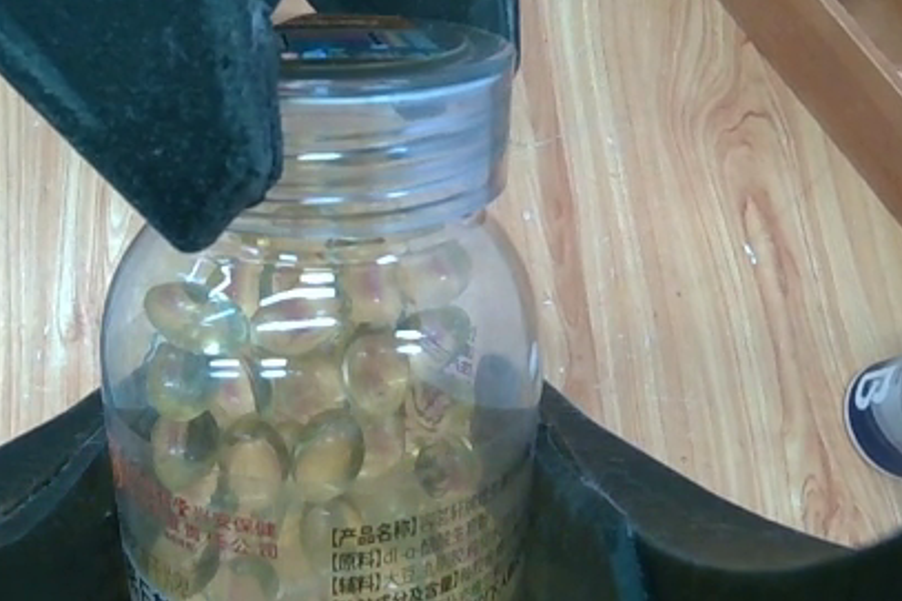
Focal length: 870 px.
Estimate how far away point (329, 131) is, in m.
0.077
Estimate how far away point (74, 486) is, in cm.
9.2
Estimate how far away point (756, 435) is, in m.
0.361
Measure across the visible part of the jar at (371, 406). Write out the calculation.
Real span ≈ 4.6 cm
Opposite edges: (107, 406), (535, 406)
Apparent span = 535 − 107 = 428 px
